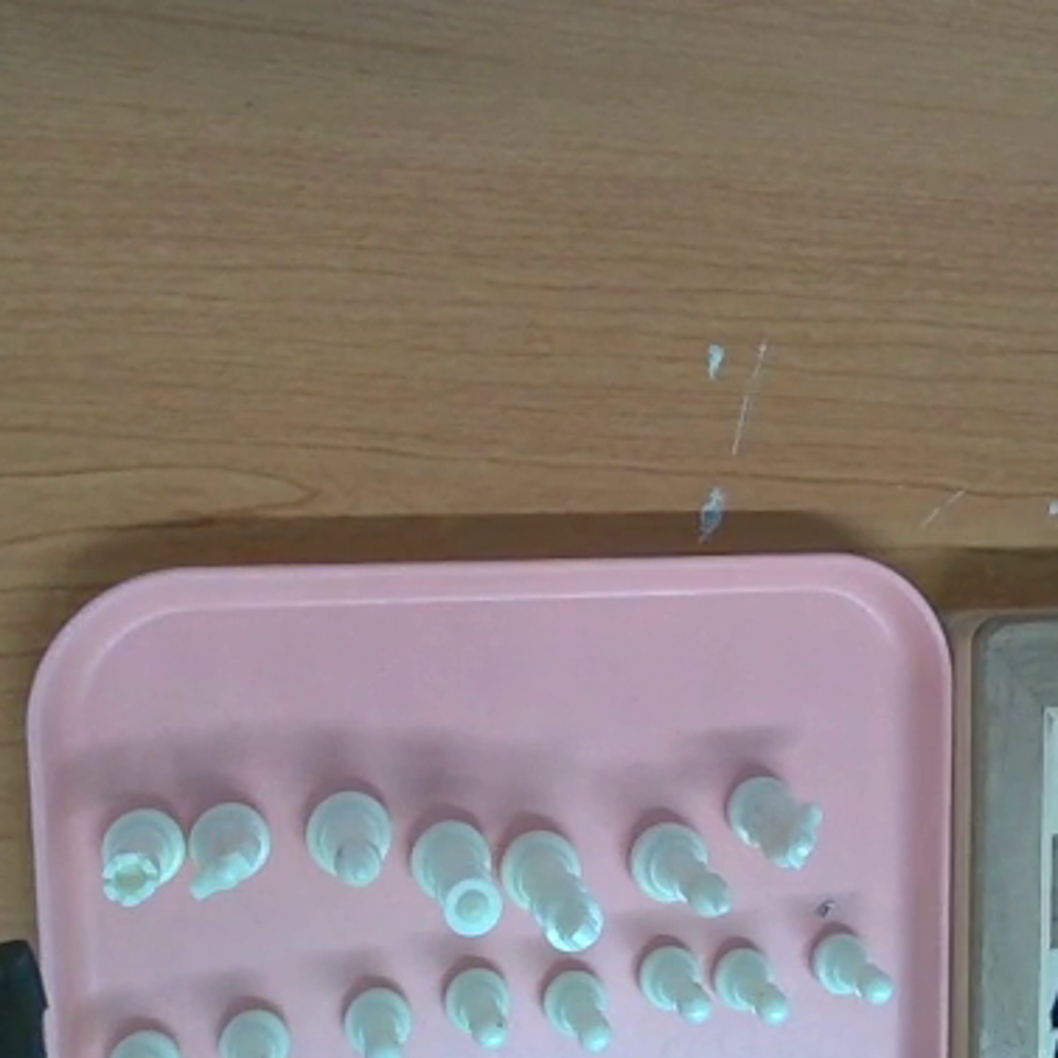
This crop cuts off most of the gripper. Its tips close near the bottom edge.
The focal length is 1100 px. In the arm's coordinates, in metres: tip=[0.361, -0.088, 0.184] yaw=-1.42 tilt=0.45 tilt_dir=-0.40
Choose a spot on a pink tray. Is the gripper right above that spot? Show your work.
Pink tray: at (587, 697)
Spot straight below the gripper: (373, 728)
Offset right in the image ≈ 0.053 m
Offset up in the image ≈ 0.006 m
Image right, in the arm's axes = (cos(yaw), sin(yaw)) = (cos(-1.42), sin(-1.42)) = (0.150, -0.989)
Image up, in the arm's axes = (-sin(yaw), cos(yaw)) = (0.989, 0.150)
Move = offset right · image right + offset up · image up = 0.053 · (0.150, -0.989) + 0.006 · (0.989, 0.150) = (0.014, -0.052) m
Goal = tip + move = (0.361, -0.088) + (0.014, -0.052) = (0.375, -0.140) m
Distance to move = √(0.014² + (-0.052)²) = 0.054 m
Lined up (within 0.02 m)? 0.054 ≥ 0.02, so no
